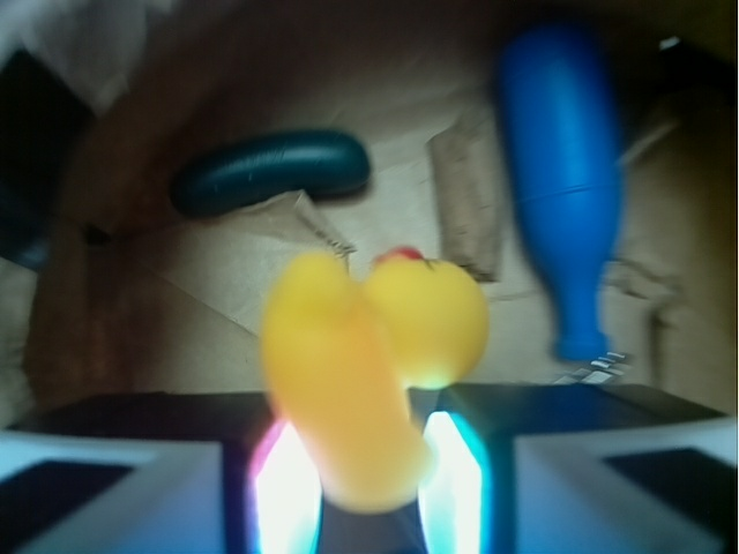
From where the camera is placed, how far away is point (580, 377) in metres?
0.136

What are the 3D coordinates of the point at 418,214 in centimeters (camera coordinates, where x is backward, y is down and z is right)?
(-14.8, -2.7, 2.6)

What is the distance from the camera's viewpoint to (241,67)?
118mm

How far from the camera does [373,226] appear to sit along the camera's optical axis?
15.0 centimetres

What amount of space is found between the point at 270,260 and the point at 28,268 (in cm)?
8.8

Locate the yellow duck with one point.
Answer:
(370, 359)

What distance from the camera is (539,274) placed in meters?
0.141

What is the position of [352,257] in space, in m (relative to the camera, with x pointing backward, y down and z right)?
(-0.149, -0.010, 0.001)

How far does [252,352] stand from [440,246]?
8.3cm

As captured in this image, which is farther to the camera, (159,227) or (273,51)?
(159,227)

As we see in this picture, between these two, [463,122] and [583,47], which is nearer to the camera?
[583,47]

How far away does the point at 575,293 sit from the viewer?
12.8cm

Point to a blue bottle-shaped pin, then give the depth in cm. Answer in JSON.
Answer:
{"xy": [566, 174], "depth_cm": 11.9}

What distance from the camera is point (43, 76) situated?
0.211ft

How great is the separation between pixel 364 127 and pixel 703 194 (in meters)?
0.138

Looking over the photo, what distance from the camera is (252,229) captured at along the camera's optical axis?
15.1cm

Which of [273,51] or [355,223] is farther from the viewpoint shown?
[355,223]

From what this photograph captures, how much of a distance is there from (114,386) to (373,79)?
0.157m

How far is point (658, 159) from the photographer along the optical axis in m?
0.141
